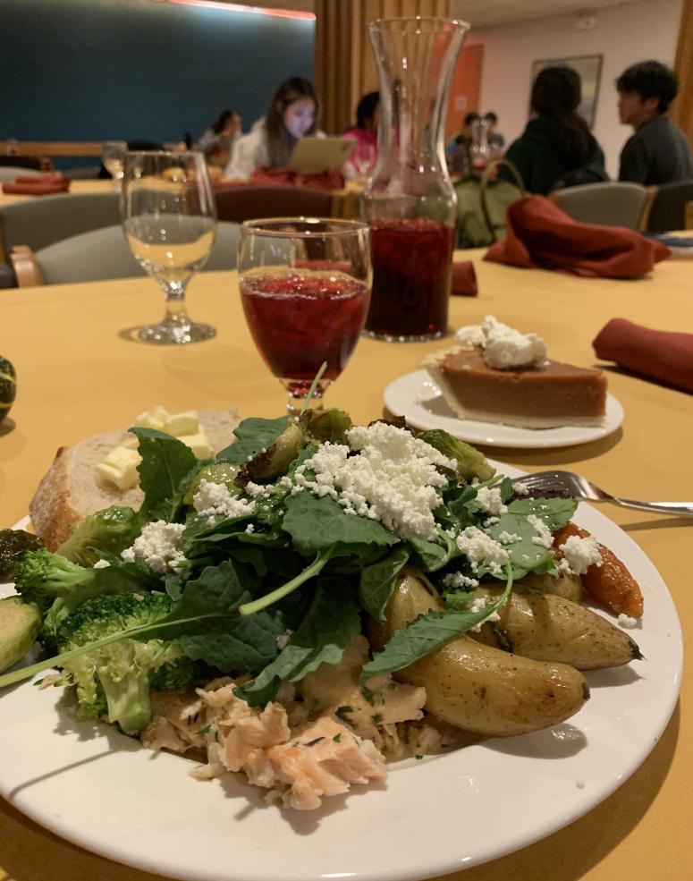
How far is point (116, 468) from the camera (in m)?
0.35
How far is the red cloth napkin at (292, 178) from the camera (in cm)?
214.0
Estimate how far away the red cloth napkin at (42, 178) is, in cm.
172.5
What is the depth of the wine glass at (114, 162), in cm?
178.3
